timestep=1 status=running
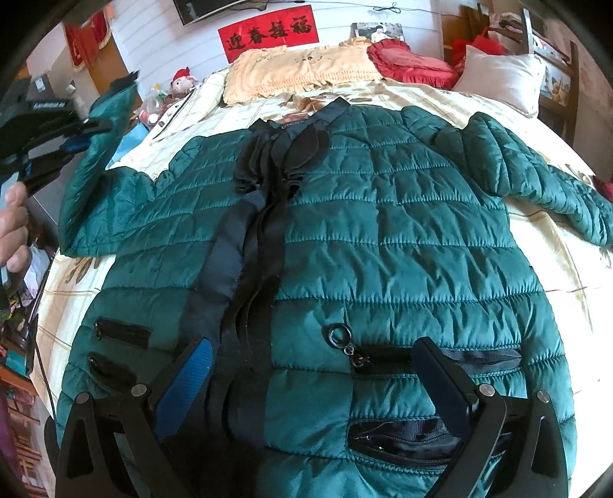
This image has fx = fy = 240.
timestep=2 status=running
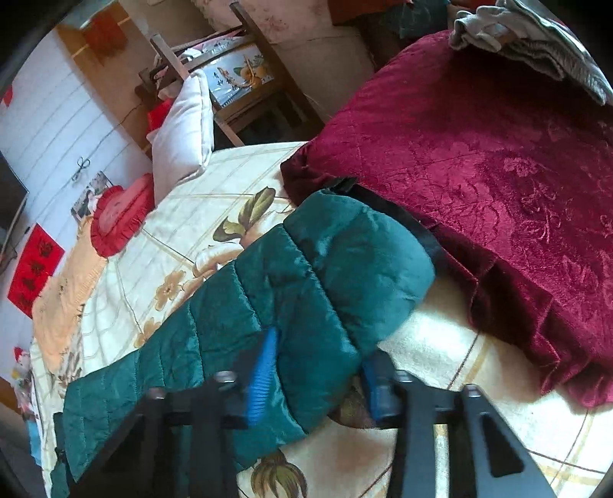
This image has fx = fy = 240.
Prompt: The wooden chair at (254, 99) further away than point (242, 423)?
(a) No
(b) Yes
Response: b

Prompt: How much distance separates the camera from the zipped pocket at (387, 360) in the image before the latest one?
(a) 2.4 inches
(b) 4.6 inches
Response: b

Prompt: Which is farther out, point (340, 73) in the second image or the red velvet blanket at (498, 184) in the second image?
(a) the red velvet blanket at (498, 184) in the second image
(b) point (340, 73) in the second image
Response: b

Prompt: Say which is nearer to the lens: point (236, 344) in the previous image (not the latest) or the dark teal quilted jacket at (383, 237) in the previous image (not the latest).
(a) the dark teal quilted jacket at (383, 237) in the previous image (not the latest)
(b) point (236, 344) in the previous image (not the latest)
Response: b

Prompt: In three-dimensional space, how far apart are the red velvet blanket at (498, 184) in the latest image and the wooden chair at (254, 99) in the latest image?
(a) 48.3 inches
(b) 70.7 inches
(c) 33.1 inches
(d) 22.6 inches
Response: c

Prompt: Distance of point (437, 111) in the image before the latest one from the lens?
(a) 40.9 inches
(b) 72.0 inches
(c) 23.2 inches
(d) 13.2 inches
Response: d

